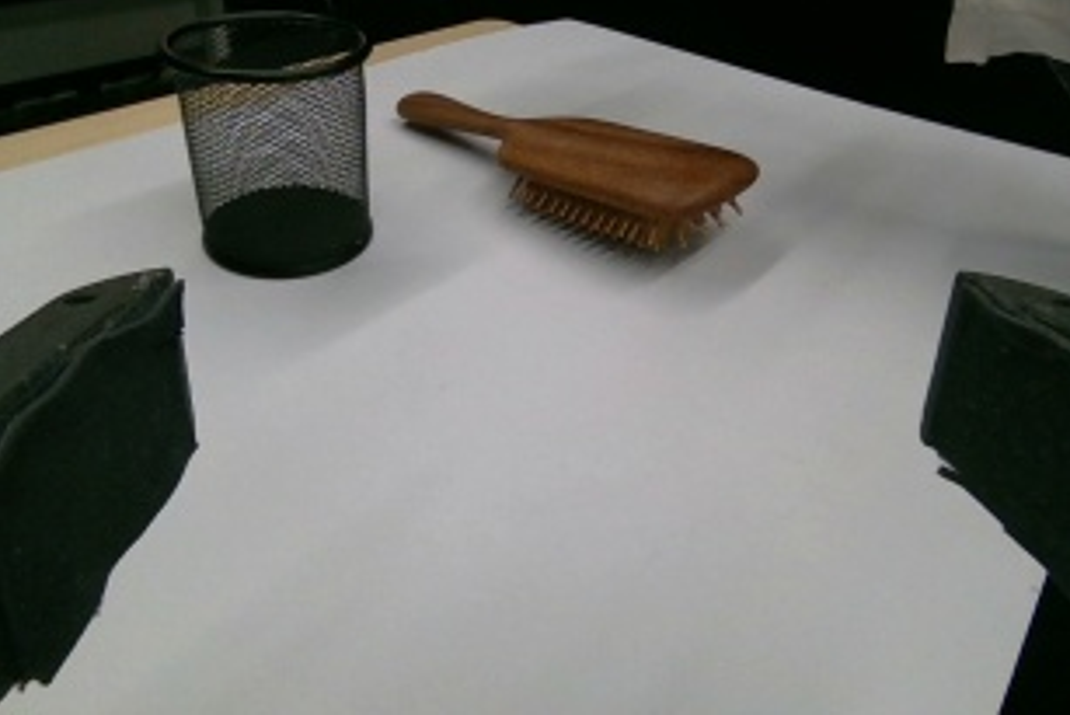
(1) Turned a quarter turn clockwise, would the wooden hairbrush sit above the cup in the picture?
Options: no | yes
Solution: no
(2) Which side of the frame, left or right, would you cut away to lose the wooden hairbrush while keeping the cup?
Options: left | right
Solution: right
